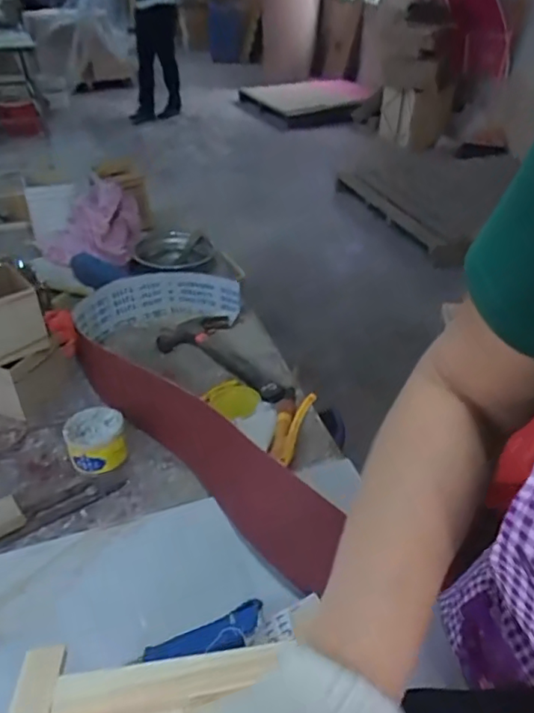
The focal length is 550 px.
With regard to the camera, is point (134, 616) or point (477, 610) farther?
point (134, 616)

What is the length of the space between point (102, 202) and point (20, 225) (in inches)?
11.44

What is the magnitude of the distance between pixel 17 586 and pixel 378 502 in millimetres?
452

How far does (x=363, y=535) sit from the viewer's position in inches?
13.50

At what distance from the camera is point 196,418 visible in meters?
0.747

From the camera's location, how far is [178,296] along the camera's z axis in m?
1.032

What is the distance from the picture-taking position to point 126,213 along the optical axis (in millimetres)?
1211

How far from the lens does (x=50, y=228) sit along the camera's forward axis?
1.240m

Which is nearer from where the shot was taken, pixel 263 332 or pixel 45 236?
pixel 263 332

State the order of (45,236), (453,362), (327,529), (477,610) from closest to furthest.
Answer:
(453,362) < (477,610) < (327,529) < (45,236)

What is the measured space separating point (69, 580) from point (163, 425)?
0.238m

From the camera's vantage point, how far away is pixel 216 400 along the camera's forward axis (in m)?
0.845

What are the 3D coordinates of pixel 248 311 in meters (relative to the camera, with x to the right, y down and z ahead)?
(-0.036, -0.088, 1.086)

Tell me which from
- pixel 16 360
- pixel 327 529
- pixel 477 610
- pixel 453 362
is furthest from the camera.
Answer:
pixel 16 360

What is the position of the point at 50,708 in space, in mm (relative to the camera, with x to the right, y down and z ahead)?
(-129, 210, 330)

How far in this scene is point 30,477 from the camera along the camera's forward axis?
73.7 centimetres

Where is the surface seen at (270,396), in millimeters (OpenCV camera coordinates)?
(5, 61, 841)

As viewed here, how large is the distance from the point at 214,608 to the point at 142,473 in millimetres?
223

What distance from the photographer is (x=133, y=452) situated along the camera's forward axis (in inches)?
30.73

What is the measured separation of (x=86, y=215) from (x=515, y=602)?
1020 mm

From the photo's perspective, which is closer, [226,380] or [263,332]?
[226,380]

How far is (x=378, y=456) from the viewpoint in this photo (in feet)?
1.241
